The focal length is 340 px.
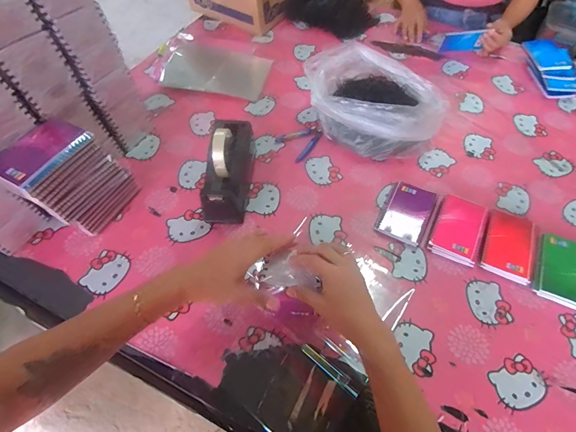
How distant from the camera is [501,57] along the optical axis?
97.8cm

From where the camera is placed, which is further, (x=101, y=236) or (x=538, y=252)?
(x=101, y=236)

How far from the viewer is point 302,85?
3.073 ft

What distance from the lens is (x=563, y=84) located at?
33.49 inches

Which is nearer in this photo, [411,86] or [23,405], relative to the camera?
[23,405]

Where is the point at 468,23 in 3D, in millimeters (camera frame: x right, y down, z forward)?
(581, -618, 1032)

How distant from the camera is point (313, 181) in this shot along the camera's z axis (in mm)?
756

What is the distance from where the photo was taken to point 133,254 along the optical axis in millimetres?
686

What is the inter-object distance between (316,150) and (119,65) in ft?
1.42

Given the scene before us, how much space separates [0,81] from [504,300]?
90.3cm

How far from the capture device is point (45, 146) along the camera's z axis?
644 mm

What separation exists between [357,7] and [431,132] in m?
0.60

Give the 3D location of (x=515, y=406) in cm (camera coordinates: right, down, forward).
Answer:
(35.6, 29.8, 49.7)

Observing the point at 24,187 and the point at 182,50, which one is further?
the point at 182,50

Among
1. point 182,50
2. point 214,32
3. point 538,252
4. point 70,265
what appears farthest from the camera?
point 214,32

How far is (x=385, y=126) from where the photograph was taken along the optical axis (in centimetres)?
70.8

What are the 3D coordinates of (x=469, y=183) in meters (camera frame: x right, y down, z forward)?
(0.414, -0.074, 0.731)

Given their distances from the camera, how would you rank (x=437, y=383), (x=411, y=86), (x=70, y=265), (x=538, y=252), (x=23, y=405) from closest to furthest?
(x=23, y=405)
(x=437, y=383)
(x=538, y=252)
(x=70, y=265)
(x=411, y=86)

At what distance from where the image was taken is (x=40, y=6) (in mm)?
572

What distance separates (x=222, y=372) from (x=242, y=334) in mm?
63

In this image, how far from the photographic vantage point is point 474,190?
0.72m

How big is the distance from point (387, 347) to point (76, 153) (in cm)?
58.0

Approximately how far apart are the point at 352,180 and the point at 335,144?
108 mm
